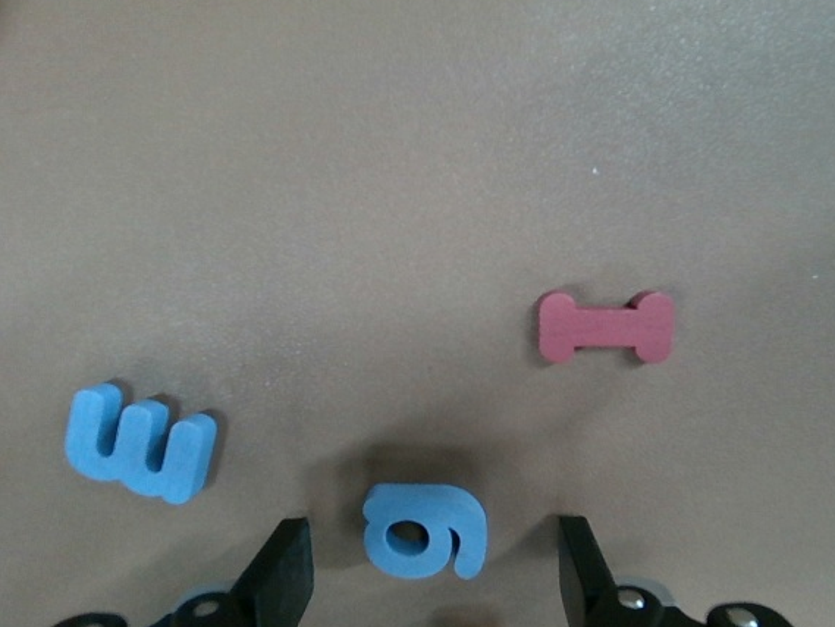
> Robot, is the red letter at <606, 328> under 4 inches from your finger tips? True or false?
true
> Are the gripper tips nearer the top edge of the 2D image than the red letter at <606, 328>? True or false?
false
